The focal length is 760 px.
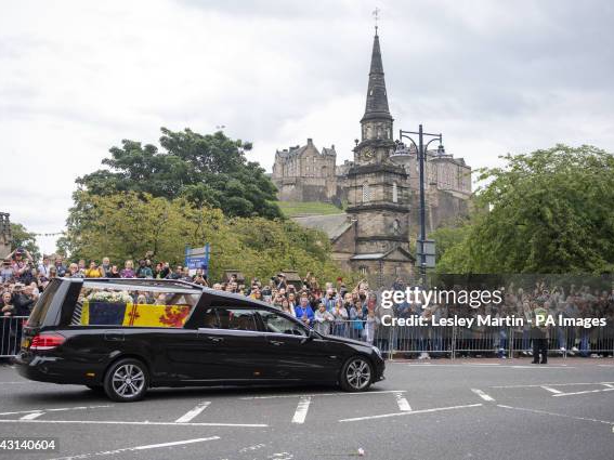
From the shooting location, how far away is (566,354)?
78.4 feet

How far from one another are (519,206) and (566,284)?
6.91 meters

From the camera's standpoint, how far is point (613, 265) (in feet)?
93.2

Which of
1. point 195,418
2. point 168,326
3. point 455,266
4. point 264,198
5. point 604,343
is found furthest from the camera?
point 264,198

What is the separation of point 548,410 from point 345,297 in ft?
36.2

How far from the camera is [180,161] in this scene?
6096 centimetres

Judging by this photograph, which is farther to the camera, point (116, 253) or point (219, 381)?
point (116, 253)

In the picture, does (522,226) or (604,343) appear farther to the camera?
(522,226)

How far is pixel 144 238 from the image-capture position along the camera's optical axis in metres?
40.9

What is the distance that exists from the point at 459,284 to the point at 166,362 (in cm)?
1346

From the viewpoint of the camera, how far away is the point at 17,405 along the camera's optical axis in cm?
1056

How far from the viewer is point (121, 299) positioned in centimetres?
1144

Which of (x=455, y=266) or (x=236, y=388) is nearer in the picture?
(x=236, y=388)

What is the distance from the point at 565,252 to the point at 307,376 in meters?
18.8

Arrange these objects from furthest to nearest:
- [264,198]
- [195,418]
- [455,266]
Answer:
[264,198] → [455,266] → [195,418]

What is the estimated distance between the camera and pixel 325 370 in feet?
41.4

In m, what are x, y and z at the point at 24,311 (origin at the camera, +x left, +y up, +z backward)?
(6.34, -1.82, -16.97)

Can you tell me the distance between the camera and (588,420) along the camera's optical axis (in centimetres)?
1021

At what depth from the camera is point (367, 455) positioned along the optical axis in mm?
7729

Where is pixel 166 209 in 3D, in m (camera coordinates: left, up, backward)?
(7.92, 1.16, -42.55)

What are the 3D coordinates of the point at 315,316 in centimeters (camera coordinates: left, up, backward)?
(-23, -232, -2027)

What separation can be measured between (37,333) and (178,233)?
30.9 metres

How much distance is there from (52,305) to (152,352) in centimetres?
160
